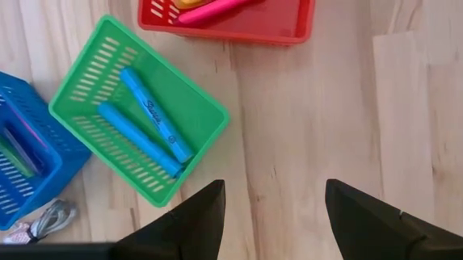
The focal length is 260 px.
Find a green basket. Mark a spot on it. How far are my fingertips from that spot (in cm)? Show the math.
Where the fingertips would meet: pixel (278, 193), depth ≈ 11.0 cm
Green basket: pixel (91, 77), depth ≈ 26.3 cm
Forward = object depth - fingertip depth = 26.3 - 11.0 = 15.3 cm
Right of the fingertips ≈ -17.5 cm
Down from the fingertips ≈ -9.1 cm
Total distance = √(forward² + right² + down²) = √(15.3² + (-17.5)² + (-9.1)²) = 25.0 cm
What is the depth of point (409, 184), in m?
0.257
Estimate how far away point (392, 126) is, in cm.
25.6
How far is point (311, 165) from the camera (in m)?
0.272
